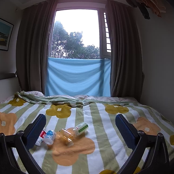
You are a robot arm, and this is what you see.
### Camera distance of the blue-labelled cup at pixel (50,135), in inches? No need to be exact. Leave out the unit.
14

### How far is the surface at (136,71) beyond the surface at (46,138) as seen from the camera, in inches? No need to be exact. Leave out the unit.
33

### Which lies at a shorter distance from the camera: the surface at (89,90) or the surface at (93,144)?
surface at (93,144)

